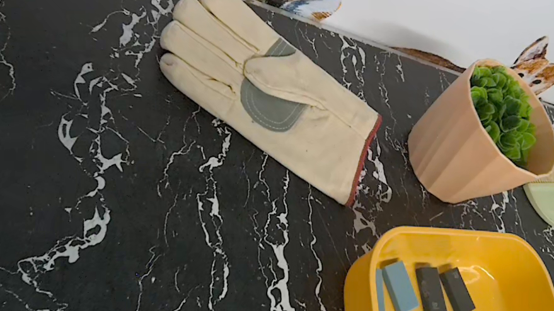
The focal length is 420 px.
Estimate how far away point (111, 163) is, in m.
0.339
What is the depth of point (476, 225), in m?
0.535
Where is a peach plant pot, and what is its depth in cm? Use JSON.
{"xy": [463, 167], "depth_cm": 44.0}
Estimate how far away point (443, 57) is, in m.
0.675
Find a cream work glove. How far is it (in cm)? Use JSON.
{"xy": [232, 65], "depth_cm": 42.9}
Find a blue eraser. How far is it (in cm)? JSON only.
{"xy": [404, 298], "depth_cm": 41.4}
